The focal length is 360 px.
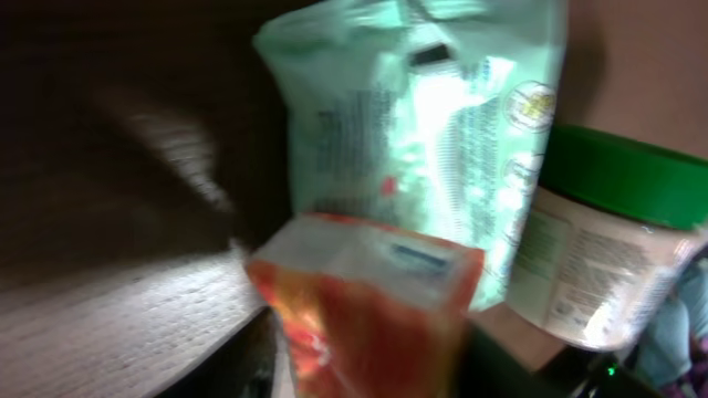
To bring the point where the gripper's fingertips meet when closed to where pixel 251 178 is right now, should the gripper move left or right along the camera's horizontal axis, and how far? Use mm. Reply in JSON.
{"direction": "left", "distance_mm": 27}

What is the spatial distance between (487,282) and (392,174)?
6.7cm

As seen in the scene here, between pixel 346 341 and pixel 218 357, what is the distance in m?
0.025

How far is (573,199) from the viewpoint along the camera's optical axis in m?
0.141

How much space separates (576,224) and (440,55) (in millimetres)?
94

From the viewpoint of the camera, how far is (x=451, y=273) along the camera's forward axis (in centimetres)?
7.6

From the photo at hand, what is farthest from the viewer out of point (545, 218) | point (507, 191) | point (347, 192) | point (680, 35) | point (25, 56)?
point (680, 35)

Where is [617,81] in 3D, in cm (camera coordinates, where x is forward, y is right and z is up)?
(18.9, 13.9, 6.3)

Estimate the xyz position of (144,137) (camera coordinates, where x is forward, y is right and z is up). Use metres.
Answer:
(0.079, -0.047, 0.014)

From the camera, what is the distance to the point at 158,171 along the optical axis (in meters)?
0.084

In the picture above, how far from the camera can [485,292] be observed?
13.5 centimetres

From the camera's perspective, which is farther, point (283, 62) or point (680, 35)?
point (680, 35)

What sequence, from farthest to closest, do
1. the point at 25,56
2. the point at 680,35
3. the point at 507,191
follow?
the point at 680,35
the point at 507,191
the point at 25,56

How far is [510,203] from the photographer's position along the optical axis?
116mm

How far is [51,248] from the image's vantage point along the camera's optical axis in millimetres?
78

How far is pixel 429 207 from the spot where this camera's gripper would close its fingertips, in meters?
0.039

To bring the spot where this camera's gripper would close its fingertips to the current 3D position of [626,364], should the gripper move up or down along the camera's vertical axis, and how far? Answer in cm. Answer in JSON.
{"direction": "down", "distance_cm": 14.5}

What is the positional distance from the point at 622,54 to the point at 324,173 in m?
0.180

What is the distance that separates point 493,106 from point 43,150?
105 millimetres

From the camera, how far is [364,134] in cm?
8.6

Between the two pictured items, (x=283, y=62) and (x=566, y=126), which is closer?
(x=283, y=62)

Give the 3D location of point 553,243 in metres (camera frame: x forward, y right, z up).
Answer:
(0.143, 0.079, -0.018)

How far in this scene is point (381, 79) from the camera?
7.9 cm

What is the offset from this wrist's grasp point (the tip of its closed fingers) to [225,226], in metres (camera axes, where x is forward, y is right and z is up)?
(0.004, -0.035, 0.026)

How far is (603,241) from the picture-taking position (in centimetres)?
13.3

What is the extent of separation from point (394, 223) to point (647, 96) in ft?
0.719

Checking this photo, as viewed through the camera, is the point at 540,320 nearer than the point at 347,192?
No
